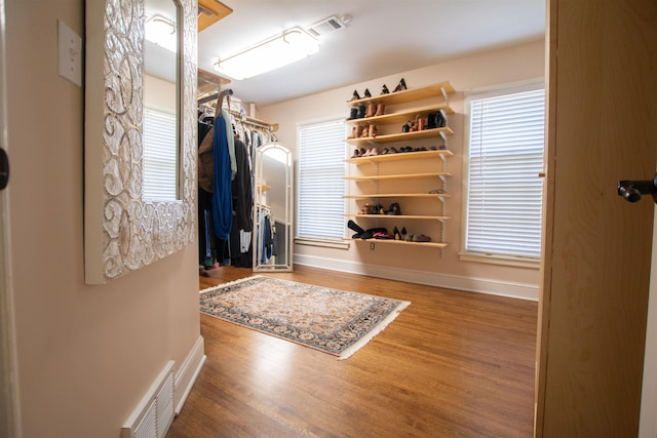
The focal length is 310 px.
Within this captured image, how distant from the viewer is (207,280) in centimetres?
351

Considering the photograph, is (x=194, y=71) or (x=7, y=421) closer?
(x=7, y=421)

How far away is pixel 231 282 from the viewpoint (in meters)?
3.41

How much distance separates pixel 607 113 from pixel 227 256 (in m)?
2.21

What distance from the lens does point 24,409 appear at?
23.2 inches

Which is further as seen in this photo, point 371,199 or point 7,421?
point 371,199

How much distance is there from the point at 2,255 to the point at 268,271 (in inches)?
146

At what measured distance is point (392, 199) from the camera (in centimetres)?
379

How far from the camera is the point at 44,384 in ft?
2.10

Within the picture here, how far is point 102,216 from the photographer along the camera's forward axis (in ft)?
2.45

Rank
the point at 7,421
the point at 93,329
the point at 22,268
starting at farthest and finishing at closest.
1. the point at 93,329
2. the point at 22,268
3. the point at 7,421

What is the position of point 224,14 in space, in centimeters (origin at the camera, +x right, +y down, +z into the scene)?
(-66, -129, 197)

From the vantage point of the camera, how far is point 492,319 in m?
2.48

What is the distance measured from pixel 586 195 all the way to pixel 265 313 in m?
2.19

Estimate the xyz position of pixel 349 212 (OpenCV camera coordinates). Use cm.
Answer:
(28, -8, 412)

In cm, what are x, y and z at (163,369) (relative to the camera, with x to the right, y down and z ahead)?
(-64, 59, 121)

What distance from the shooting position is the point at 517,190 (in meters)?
3.05

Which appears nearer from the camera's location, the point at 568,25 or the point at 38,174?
the point at 38,174

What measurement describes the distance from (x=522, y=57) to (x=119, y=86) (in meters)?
3.47

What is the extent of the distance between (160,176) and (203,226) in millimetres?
1032

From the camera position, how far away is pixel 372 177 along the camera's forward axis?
11.7ft

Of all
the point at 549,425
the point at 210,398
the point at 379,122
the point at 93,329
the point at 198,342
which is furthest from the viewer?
the point at 379,122

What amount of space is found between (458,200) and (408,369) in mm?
2191
